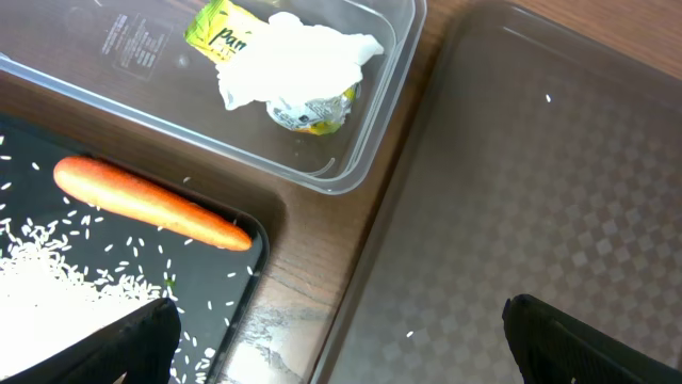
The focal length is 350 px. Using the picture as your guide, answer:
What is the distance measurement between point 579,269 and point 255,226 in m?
0.267

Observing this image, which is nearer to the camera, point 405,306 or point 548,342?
point 548,342

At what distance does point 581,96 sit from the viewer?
0.301 m

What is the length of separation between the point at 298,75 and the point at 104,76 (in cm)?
15.9

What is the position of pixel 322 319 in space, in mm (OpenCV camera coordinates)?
(-16, 97, 265)

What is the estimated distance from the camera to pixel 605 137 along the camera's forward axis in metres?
0.300

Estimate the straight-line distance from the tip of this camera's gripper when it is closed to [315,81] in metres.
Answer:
0.173

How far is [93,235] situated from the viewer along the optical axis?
0.824 ft

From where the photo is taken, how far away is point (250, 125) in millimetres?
271

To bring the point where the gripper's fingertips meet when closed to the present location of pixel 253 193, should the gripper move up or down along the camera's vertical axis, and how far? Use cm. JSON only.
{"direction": "up", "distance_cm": 3.3}

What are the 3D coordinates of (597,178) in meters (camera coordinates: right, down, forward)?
(0.219, -0.012, 0.295)

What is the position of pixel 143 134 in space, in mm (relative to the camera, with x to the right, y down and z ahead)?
(-155, -45, 266)

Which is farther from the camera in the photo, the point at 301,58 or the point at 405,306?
the point at 405,306

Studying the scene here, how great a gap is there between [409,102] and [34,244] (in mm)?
303

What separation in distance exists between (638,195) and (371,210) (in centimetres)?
23.6

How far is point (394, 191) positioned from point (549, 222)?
13.4 cm

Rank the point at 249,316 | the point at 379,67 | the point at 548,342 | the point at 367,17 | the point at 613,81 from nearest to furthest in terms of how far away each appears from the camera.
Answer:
the point at 548,342 < the point at 367,17 < the point at 249,316 < the point at 379,67 < the point at 613,81

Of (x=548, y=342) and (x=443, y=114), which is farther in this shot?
(x=443, y=114)

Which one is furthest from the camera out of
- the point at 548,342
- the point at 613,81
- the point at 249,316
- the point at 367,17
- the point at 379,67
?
the point at 613,81

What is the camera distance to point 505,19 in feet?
0.989

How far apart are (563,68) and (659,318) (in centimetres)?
22.7

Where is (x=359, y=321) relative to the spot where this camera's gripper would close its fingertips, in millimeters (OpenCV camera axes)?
(13, 65, 170)

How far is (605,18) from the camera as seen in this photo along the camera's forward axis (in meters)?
0.316

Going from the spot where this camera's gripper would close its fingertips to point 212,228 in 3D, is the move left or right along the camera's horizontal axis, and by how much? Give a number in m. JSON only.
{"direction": "left", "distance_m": 0.091}

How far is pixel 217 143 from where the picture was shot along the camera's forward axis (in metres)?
0.264

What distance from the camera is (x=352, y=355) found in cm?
26.2

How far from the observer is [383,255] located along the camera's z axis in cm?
27.2
